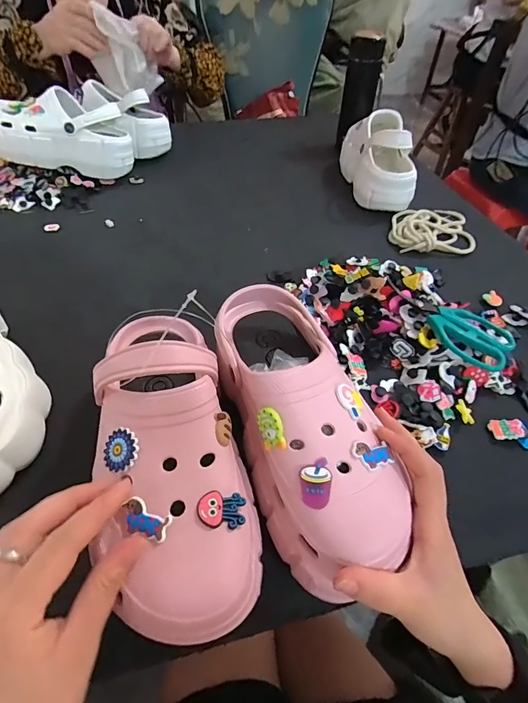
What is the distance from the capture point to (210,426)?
25.5cm

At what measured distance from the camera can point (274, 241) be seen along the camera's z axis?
0.587 m

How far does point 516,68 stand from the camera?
43.43 inches

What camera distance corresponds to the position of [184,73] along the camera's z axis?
849mm

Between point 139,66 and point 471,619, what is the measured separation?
96.7cm

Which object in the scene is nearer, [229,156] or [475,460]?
[475,460]

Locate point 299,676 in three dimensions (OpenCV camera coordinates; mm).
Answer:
(42, 394, 465)

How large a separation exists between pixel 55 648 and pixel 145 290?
1.267 ft

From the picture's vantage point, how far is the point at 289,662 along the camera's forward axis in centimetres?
47.3

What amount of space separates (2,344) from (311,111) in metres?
1.593

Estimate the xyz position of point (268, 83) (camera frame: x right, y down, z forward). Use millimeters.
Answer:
(14, -916, 1297)

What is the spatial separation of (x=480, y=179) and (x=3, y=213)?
54.57 inches

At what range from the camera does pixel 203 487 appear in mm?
242

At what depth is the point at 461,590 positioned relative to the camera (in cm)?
25.1

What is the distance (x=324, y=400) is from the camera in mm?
272

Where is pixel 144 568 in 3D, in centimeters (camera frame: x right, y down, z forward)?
(-6.9, 12.5, 22.1)

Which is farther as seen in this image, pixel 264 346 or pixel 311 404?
pixel 264 346

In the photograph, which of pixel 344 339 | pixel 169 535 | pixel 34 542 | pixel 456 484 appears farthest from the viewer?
pixel 344 339

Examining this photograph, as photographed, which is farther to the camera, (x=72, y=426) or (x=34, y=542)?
(x=72, y=426)

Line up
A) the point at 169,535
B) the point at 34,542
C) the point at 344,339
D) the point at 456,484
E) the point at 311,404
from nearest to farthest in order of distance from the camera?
the point at 34,542
the point at 169,535
the point at 311,404
the point at 456,484
the point at 344,339

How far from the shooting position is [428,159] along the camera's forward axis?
2450mm
